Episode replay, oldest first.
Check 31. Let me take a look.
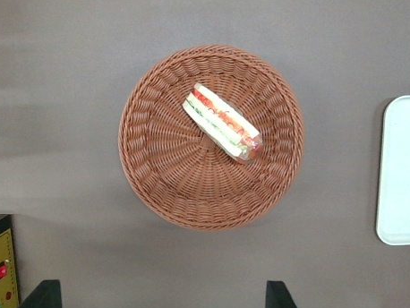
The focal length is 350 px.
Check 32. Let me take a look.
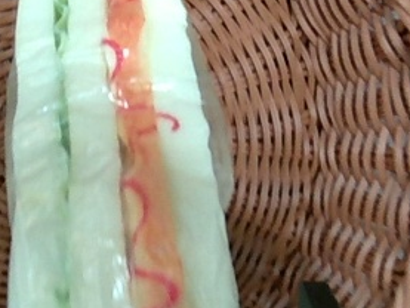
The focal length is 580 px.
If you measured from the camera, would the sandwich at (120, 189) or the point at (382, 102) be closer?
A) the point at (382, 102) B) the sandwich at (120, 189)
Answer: B) the sandwich at (120, 189)
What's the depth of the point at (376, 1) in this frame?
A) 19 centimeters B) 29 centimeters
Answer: A) 19 centimeters
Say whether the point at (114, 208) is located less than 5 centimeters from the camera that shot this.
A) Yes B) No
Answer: B) No
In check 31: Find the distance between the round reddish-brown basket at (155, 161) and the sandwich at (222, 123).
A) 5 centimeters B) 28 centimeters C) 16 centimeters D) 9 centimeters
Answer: C) 16 centimeters
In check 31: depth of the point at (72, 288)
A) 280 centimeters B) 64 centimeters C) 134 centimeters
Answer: B) 64 centimeters
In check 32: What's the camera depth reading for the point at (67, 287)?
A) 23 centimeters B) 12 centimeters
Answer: B) 12 centimeters
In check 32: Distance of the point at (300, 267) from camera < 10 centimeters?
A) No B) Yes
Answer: A) No
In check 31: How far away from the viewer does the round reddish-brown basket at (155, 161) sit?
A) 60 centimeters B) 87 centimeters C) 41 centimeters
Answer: A) 60 centimeters
